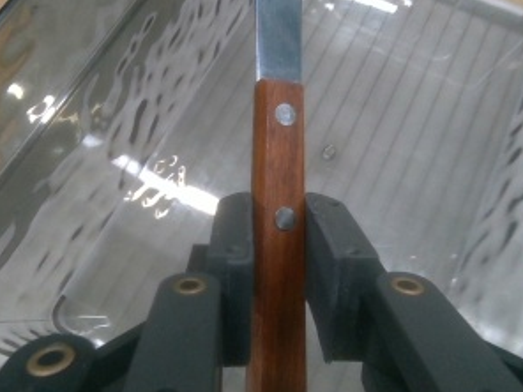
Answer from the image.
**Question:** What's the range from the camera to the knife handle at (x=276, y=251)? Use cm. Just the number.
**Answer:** 9.2

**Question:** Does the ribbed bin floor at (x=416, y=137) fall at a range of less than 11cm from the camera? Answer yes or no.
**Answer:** no

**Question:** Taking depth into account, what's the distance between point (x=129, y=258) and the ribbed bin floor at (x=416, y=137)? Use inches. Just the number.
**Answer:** 5.9

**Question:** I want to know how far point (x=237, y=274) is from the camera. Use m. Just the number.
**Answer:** 0.071

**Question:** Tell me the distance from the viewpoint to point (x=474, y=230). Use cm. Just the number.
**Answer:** 17.8

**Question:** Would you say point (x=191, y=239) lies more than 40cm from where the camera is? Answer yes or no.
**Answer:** no

